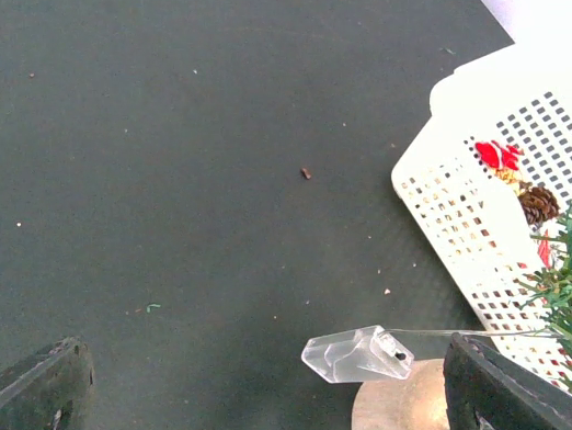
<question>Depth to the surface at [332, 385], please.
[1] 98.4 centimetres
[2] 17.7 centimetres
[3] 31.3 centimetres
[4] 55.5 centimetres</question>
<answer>3</answer>
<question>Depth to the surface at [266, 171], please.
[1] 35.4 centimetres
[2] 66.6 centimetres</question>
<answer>1</answer>
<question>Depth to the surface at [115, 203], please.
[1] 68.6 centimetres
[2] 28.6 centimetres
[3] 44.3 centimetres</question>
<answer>2</answer>
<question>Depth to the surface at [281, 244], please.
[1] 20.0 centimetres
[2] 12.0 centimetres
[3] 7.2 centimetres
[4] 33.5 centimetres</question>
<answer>4</answer>
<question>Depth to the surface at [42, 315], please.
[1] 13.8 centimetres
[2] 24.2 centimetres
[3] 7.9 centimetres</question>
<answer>2</answer>
